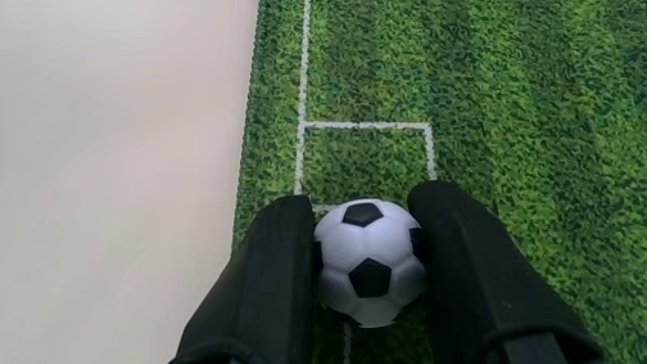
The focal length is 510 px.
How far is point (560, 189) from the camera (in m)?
0.113
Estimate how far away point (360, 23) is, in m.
0.134
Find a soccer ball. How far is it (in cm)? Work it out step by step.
Location: (372, 261)
Edges: (366, 199), (374, 325)
Apparent span = sqrt((374 - 366)^2 + (325 - 199)^2) = 126 px
Real span: about 2.1 cm
Depth = focal length * real span / apparent span = 510 * 2.1 / 126 = 8.5 cm
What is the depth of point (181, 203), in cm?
11.3
